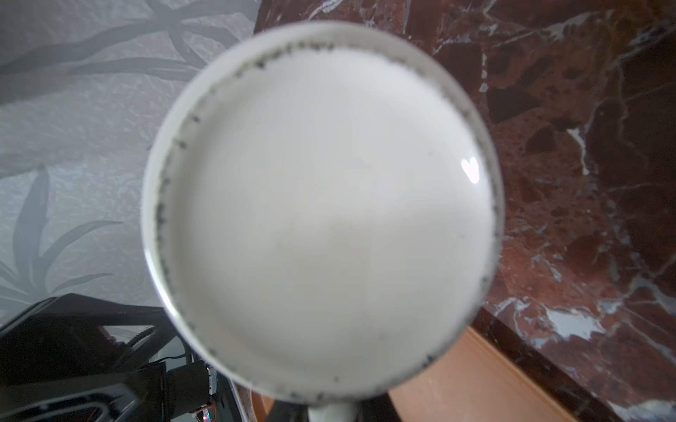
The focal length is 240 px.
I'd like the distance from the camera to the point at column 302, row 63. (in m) The point at column 302, row 63 sits about 0.041 m away.
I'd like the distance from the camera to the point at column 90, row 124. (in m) The point at column 90, row 124 sits about 0.417 m away.
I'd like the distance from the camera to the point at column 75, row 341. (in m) The point at column 75, row 341 sits about 0.142 m away.
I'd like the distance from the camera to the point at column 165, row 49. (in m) The point at column 165, row 49 sits about 0.433 m away.
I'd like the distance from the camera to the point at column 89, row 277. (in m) The point at column 89, row 277 sits about 0.517 m away.
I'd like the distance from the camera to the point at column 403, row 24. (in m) The point at column 403, row 24 sits about 0.223 m away.
